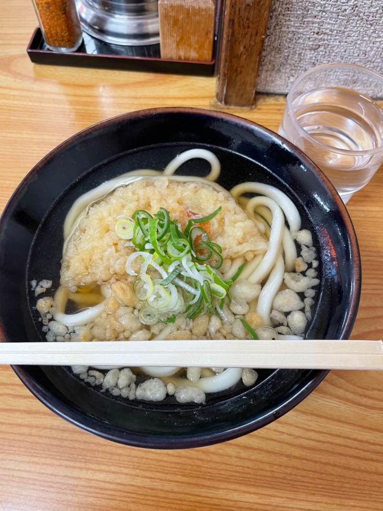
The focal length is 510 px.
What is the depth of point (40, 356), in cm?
23.6
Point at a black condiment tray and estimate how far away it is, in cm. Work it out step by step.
Position in the image: (114, 57)
Opposite edges: (27, 48), (215, 68)
Apparent size = sqrt((215 - 27)^2 + (68 - 48)^2) = 189 px
Actual size: about 14.3 cm
Depth = focal length * actual size / apparent size = 510 * 14.3 / 189 = 38.6 cm
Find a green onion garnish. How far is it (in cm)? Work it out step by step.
Position in the image: (175, 266)
Opposite edges: (139, 210), (204, 312)
Apparent size = sqrt((204 - 139)^2 + (312 - 210)^2) = 121 px
Actual size: about 6.6 cm
Depth = focal length * actual size / apparent size = 510 * 6.6 / 121 = 27.8 cm
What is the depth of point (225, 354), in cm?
23.3
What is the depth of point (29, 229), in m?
0.284
